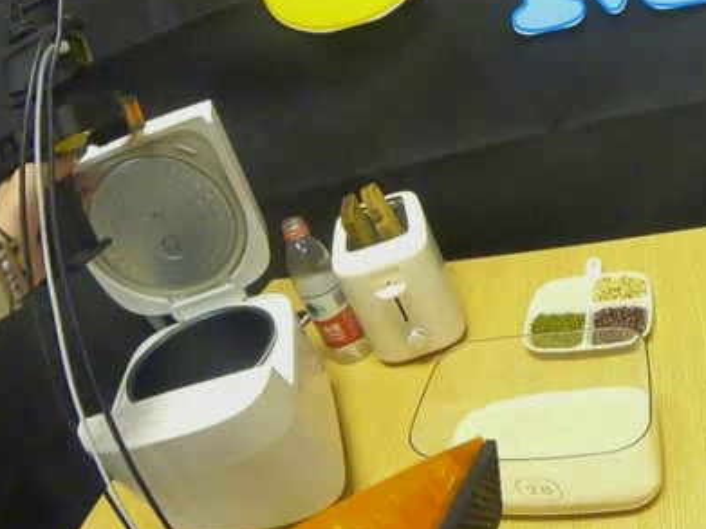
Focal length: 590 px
**the depth at pixel x=259, y=83? (in centimetres) Answer in JSON.**
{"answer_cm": 94.2}

**the depth at pixel x=649, y=6? (in centimetres) Answer in JSON.**
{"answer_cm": 68.0}

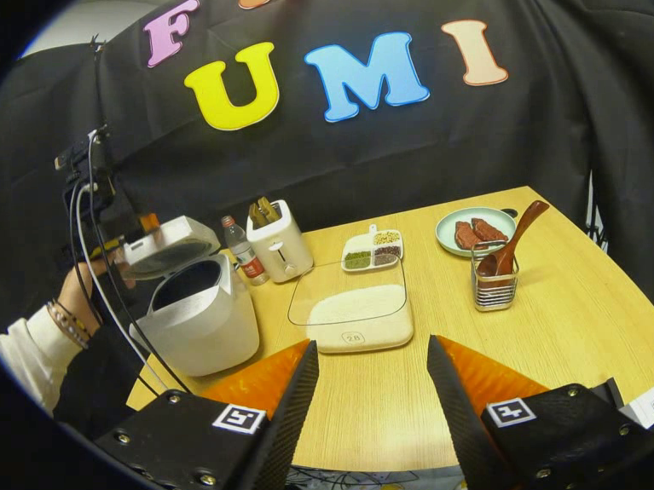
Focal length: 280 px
**the depth at pixel x=585, y=121? (in centimetres) Answer in JSON.**
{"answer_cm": 48.5}

**the depth at pixel x=191, y=344? (in centimetres) Answer in JSON.**
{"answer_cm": 41.2}

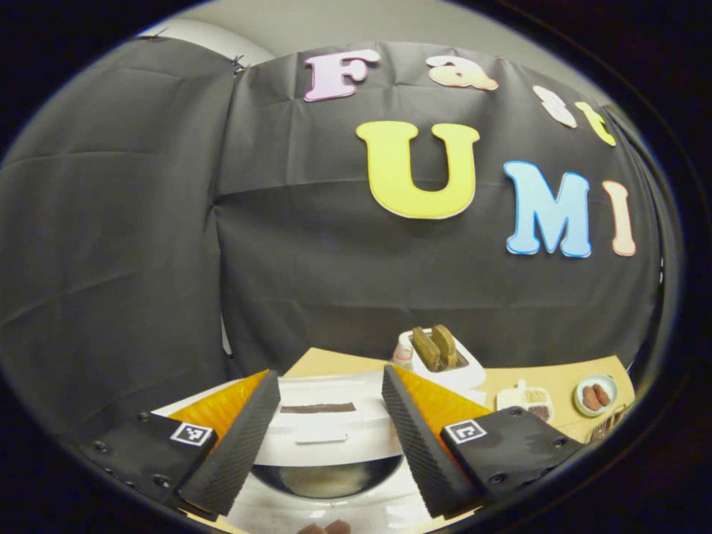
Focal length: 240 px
**the depth at pixel x=326, y=265? (in centimetres) Answer in JSON.**
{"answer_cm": 71.2}

**the depth at pixel x=297, y=354? (in centimetres) Answer in JSON.**
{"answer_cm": 79.7}

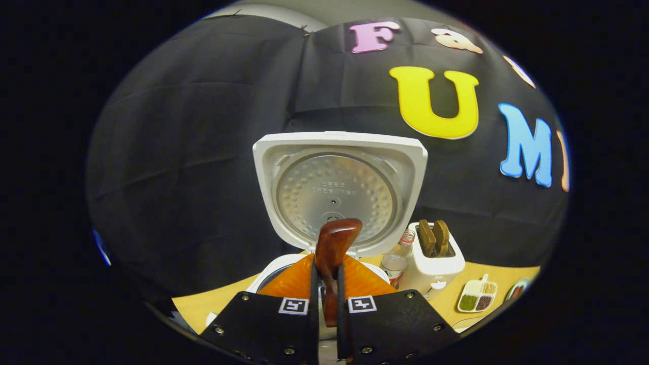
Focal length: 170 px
**the depth at pixel x=440, y=151? (in centimetres) Answer in JSON.**
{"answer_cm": 42.4}

**the depth at pixel x=281, y=246? (in centimetres) Answer in JSON.**
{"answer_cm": 78.3}

